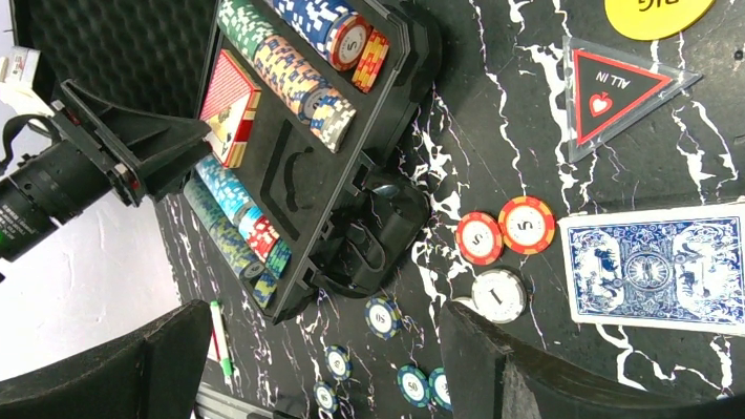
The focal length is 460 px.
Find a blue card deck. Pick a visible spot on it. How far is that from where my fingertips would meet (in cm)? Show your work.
Where the fingertips would meet: pixel (321, 310), depth ≈ 14.9 cm
Blue card deck: pixel (661, 265), depth ≈ 23.9 cm
Forward = object depth - fingertip depth = 23.9 - 14.9 = 9.0 cm
Right of the fingertips ≈ 17.5 cm
Down from the fingertips ≈ -1.3 cm
Straight-line distance = √(forward² + right² + down²) = √(9.0² + 17.5² + (-1.3)²) = 19.7 cm
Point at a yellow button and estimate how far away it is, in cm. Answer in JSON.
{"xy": [646, 20], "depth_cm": 23.0}
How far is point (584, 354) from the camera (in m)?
0.300
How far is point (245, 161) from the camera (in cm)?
44.8
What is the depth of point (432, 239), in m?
0.370
